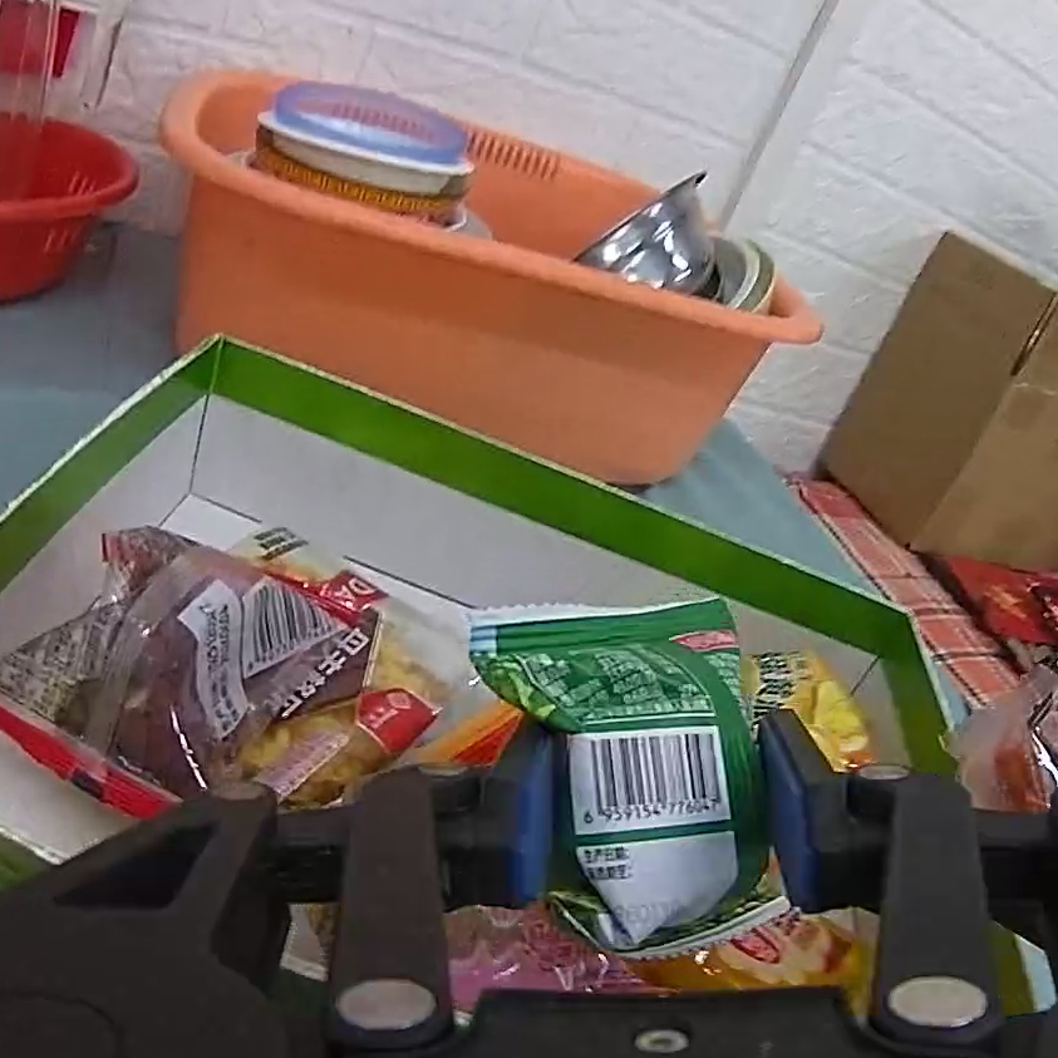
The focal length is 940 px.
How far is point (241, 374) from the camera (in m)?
0.300
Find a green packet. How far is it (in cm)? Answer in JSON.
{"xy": [663, 831], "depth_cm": 12.7}
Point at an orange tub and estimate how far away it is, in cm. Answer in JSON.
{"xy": [593, 372], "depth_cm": 40.2}
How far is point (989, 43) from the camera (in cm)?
67.2
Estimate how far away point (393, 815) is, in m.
0.088
